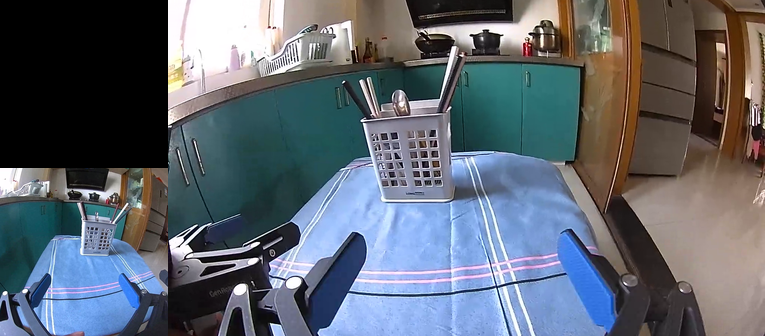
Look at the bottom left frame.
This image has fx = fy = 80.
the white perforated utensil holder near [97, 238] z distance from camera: 0.33 m
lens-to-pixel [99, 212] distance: 1.40 m
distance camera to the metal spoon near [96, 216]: 0.32 m
